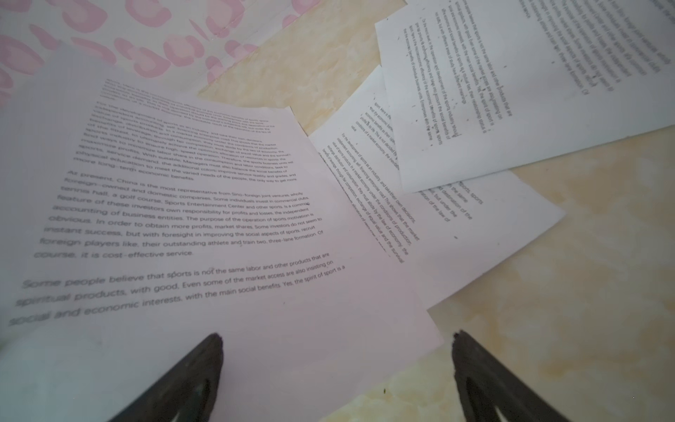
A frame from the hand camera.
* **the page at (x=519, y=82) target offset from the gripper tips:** Right 0.146 m, up 0.089 m, forward 0.144 m
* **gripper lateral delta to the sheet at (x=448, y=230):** Right 0.086 m
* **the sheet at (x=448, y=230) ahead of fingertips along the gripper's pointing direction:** 0.087 m
